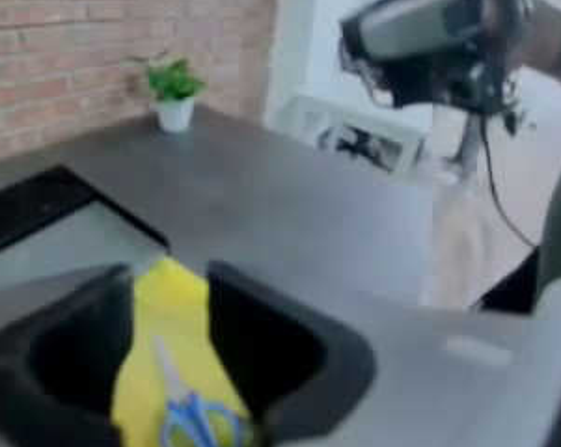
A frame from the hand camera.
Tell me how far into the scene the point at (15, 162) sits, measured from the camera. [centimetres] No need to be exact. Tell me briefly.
42 centimeters from the camera.
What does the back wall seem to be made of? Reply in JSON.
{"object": "back wall", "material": "brick"}
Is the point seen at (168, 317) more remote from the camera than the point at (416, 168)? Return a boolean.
False
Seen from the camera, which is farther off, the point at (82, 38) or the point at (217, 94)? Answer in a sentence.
The point at (217, 94) is farther.
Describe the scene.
A blurry view shows a dark grey table against a brick wall, with a small potted plant near the far corner. Black gripper fingers are in the foreground, with scissors and something bright yellow between them. Another mechanical device with a cable is at the upper right.
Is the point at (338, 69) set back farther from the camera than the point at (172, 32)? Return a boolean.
True
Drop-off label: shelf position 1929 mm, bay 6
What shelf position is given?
The shelf position given is 1929 mm.
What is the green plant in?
The green plant is in a small white pot.
